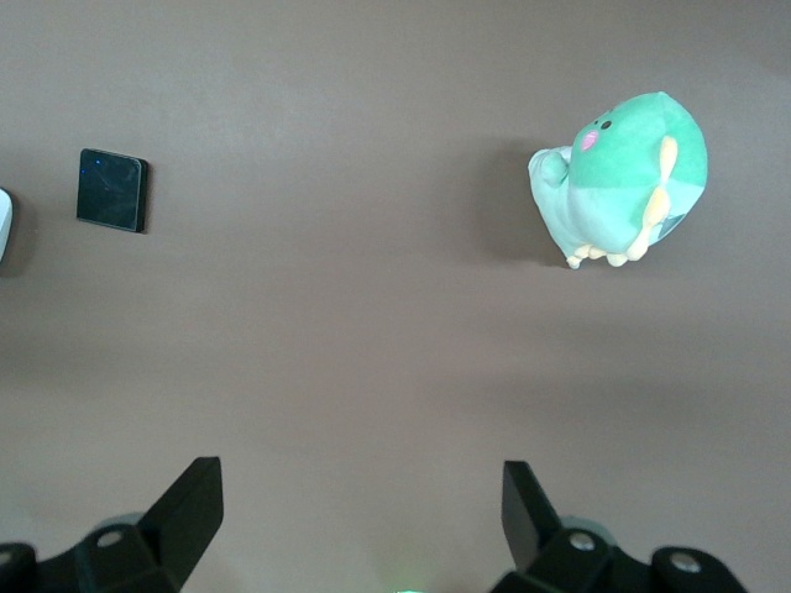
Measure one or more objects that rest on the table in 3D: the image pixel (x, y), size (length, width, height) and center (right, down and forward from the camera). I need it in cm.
- green plush toy: [628, 178]; [12.3, 11.3, 17.2]; [19.9, -10.2, 44.9] cm

